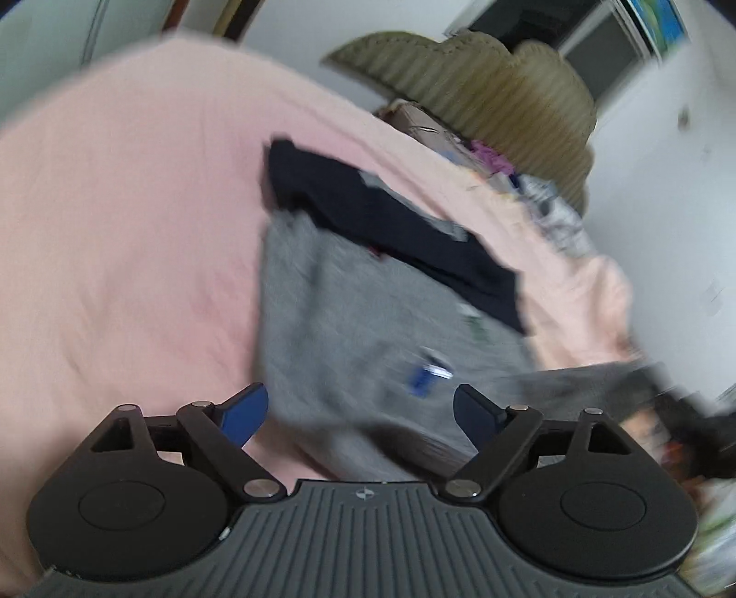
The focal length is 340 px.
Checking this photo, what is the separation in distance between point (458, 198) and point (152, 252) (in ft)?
2.09

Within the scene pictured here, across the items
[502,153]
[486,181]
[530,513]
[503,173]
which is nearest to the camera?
[530,513]

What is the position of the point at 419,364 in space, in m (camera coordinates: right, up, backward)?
(0.051, -0.049, -0.304)

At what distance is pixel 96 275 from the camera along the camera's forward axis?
0.576 ft

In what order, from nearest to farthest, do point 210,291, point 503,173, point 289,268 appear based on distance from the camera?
point 210,291 < point 289,268 < point 503,173

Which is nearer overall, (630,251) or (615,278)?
(615,278)

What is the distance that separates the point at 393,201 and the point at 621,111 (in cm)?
225.5

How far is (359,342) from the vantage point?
0.899 feet

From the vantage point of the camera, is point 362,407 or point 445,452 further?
point 362,407

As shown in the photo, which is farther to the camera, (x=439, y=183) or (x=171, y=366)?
(x=439, y=183)

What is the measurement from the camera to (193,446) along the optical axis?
0.07m

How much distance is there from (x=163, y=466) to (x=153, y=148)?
1.100 feet

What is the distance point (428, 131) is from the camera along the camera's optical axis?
1.20 m

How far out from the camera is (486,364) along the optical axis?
36.8cm

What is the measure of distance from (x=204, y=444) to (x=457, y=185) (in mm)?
826

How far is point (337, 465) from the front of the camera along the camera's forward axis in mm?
194

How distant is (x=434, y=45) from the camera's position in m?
1.18

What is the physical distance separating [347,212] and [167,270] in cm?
21.3

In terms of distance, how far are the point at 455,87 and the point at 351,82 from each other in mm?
496

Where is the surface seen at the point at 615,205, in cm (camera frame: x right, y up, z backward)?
(190.7, 78.7, -198.9)

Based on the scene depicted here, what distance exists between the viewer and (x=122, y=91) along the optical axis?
0.29 metres

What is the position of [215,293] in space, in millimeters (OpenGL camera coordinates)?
(-107, 12, -234)

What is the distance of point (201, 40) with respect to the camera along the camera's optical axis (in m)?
0.52
